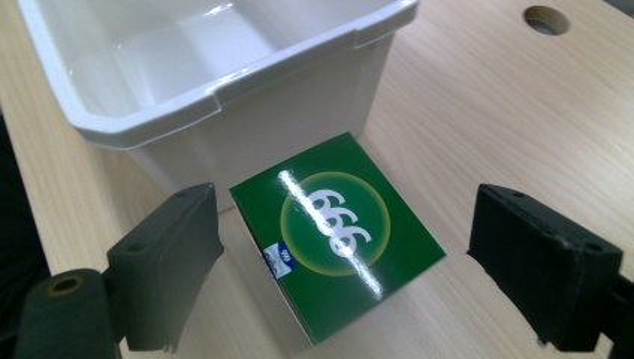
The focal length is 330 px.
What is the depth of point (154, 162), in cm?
15.3
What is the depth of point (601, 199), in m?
0.246
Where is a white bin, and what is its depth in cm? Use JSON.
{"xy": [208, 86], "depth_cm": 13.2}
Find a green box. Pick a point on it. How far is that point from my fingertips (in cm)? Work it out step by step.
Where the fingertips would meet: at (342, 198), depth: about 11.2 cm
Green box: at (346, 244), depth: about 15.3 cm
Forward = object depth - fingertip depth = 15.3 - 11.2 = 4.1 cm
Right of the fingertips: about 0.5 cm
Down from the fingertips: about 2.4 cm
Total distance = sqrt(forward^2 + right^2 + down^2) = sqrt(4.1^2 + 0.5^2 + 2.4^2) = 4.8 cm
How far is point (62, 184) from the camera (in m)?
0.255
